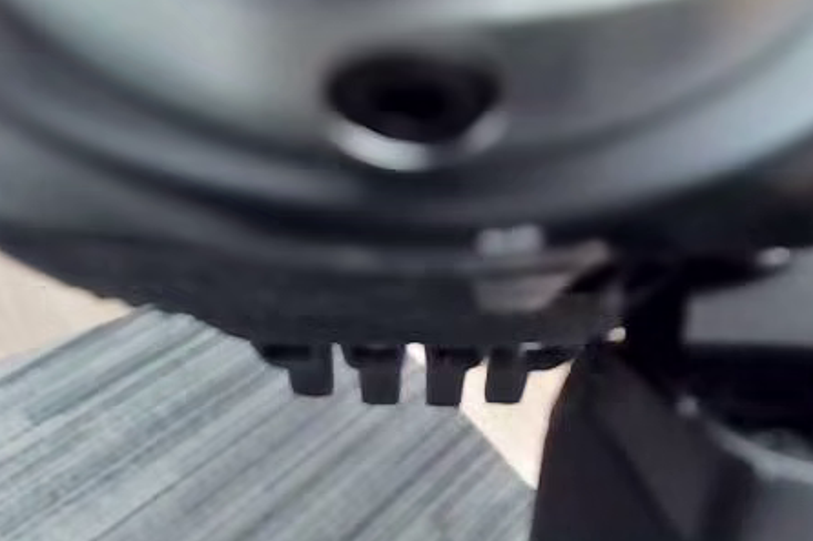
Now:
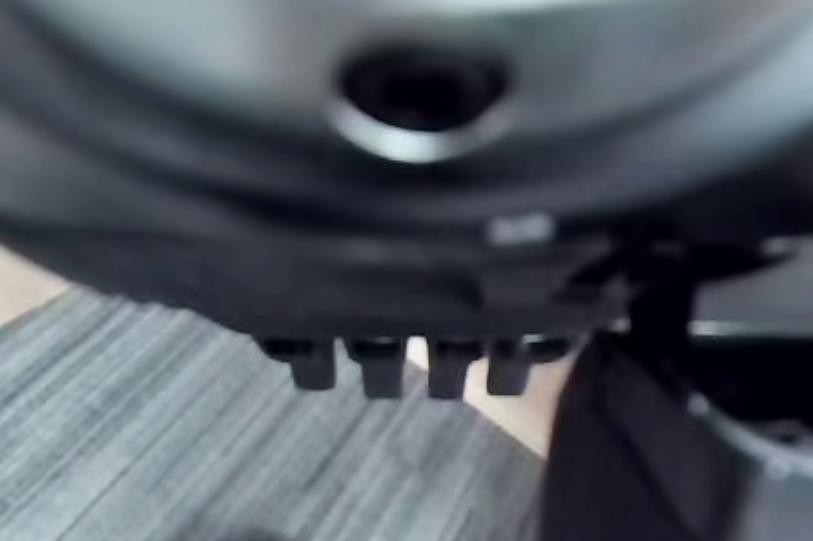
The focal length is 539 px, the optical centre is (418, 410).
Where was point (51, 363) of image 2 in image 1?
[130, 369]
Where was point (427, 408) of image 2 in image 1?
[483, 486]
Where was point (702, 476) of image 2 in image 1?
on the gripper
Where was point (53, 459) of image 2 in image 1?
[106, 463]
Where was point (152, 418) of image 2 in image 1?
[206, 440]
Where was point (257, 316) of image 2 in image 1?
on the gripper
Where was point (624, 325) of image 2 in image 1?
on the gripper
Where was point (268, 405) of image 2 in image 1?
[322, 450]
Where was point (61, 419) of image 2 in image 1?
[123, 426]
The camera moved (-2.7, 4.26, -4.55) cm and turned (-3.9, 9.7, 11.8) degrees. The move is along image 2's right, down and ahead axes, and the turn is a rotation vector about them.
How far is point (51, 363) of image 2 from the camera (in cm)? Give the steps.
In image 1: (130, 369)
Lens distortion: small
With the camera's turn undone = (130, 369) rotated by (3.9, -9.7, -11.8) degrees = (-8, 402)
Parallax in x = -8 - 51 = -59 px
Pixels from centre = -8 - 418 = -426 px
Depth = (focal length * move right - pixels from centre * move ahead) / parallax = (539 * (-2.7) - (-426) * (-4.55)) / (-59) = (-1455.3 - 1938.3) / (-59) = -3393.6 / (-59) = 57.5 cm
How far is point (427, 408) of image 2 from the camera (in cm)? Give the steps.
In image 1: (483, 486)
Lens distortion: small
With the camera's turn undone = (483, 486) rotated by (3.9, -9.7, -11.8) degrees = (402, 443)
Parallax in y = 443 - 408 = 35 px
Pixels from centre = 443 - 410 = 33 px
Depth = (focal length * move down - pixels from centre * move ahead) / parallax = (539 * 4.26 - 33 * (-4.55)) / 35 = (2296.14 - (-150.15)) / 35 = 2446.29 / 35 = 69.9 cm
